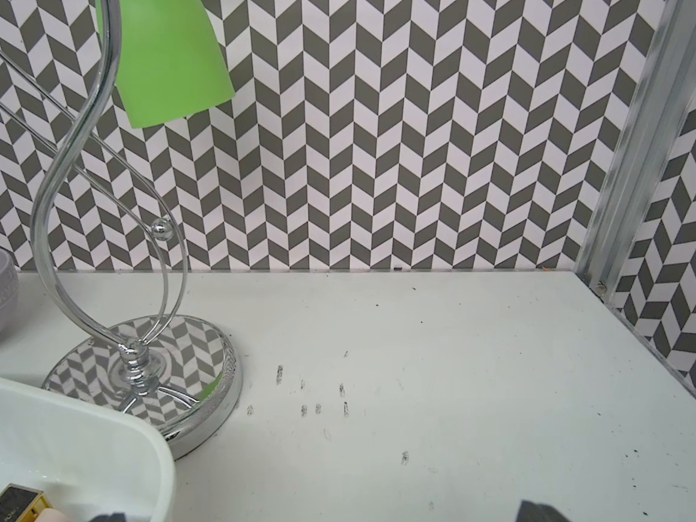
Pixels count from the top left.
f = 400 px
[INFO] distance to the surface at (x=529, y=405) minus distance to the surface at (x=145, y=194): -136 mm
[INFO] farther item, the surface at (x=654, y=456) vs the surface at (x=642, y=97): the surface at (x=642, y=97)
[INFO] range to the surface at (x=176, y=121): 426 mm
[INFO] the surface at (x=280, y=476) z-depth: 241 mm
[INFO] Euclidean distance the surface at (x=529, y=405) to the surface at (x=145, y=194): 429 mm
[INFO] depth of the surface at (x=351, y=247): 496 mm
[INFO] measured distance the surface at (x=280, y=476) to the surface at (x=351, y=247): 294 mm
